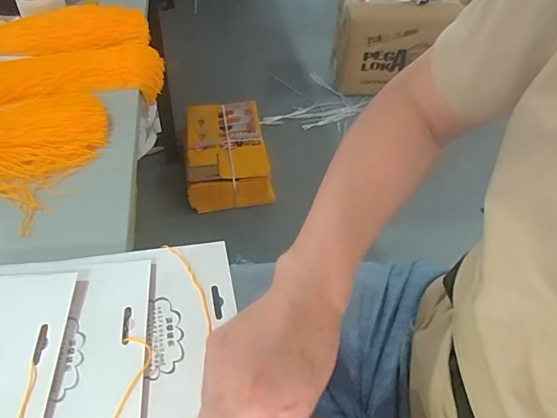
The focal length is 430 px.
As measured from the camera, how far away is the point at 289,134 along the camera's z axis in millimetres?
1639

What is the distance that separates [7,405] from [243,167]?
112.6 centimetres

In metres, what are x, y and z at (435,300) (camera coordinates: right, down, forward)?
(0.152, 0.089, 0.440)

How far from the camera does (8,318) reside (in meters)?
0.317

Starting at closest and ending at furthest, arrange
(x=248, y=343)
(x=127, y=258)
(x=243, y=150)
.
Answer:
(x=248, y=343) < (x=127, y=258) < (x=243, y=150)

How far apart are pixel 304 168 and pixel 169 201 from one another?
478mm

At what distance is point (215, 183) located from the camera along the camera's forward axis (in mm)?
1348

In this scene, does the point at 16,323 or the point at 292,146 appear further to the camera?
the point at 292,146

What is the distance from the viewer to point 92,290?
344mm

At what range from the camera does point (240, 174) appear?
135.2 cm

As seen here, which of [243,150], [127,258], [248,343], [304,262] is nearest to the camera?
[248,343]

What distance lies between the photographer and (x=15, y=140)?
0.519m

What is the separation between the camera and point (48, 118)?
0.542 meters

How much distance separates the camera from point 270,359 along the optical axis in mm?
259

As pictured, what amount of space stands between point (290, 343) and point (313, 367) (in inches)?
0.83

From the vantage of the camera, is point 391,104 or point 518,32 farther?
point 391,104

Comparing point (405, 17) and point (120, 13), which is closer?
point (120, 13)

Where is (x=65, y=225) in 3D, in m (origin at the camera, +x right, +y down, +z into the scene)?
(-0.237, 0.019, 0.463)

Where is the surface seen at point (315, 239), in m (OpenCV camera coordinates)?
(0.026, 0.022, 0.320)

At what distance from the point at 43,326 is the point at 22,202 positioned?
22.2 centimetres

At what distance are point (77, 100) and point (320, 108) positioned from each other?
4.196ft

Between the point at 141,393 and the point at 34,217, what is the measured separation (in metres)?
0.273

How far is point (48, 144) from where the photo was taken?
0.522 meters
